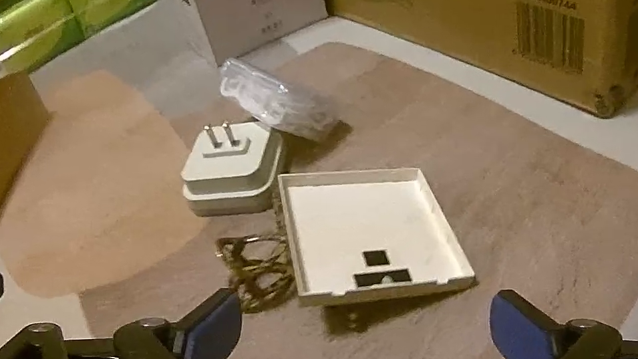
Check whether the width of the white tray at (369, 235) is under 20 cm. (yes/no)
Yes
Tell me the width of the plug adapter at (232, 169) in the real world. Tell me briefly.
About 6.5 cm across.
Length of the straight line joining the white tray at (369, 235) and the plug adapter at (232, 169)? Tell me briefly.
About 9.8 cm.
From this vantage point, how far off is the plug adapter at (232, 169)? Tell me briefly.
Around 29.9 cm.
